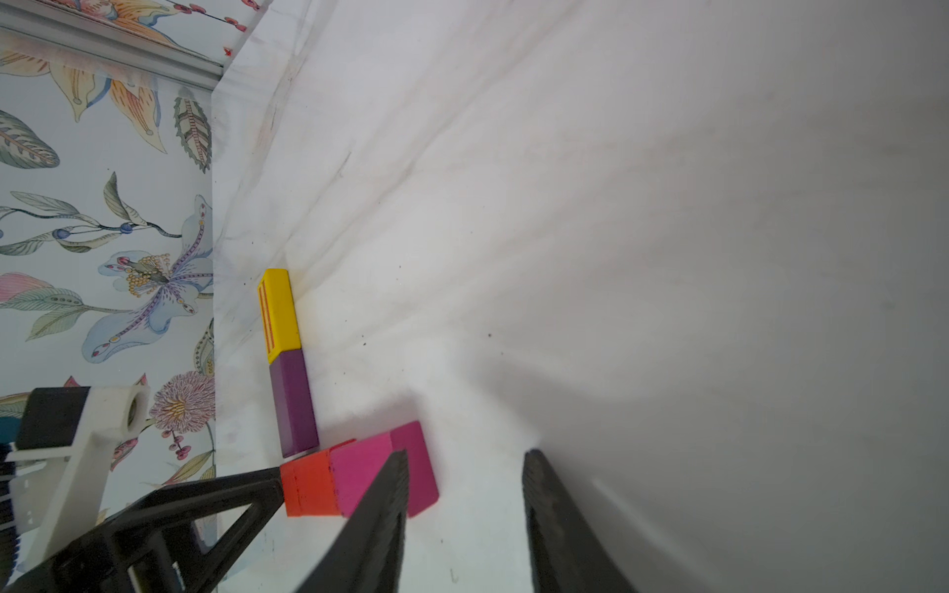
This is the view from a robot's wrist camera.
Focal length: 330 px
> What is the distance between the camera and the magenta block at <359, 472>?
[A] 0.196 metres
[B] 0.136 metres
B
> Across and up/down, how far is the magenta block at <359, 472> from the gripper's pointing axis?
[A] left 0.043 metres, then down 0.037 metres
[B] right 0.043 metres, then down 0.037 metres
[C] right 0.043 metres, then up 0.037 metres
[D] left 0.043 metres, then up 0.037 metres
A
